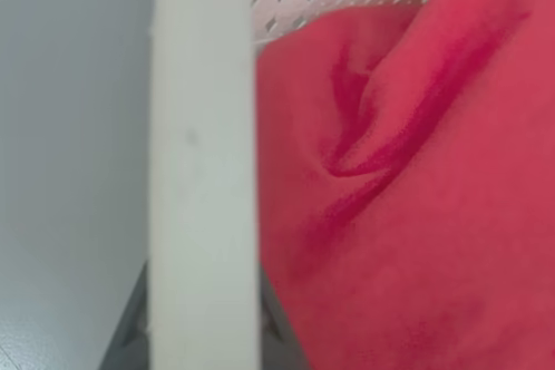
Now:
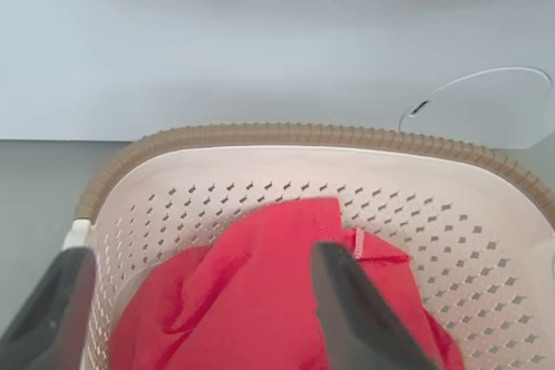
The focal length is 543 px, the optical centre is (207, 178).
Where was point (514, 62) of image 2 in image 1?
out of view
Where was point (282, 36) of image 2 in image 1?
out of view
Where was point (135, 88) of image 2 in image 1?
out of view
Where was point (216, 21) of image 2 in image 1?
out of view
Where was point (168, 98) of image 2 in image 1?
out of view
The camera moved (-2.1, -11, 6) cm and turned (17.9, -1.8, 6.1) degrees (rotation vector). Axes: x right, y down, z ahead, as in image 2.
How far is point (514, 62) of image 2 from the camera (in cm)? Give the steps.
Same point in image 1: out of view, so can't triangulate
Estimated depth ≈ 36.4 cm
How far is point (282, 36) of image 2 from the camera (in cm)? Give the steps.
Same point in image 1: out of view, so can't triangulate
Estimated depth ≈ 32.0 cm
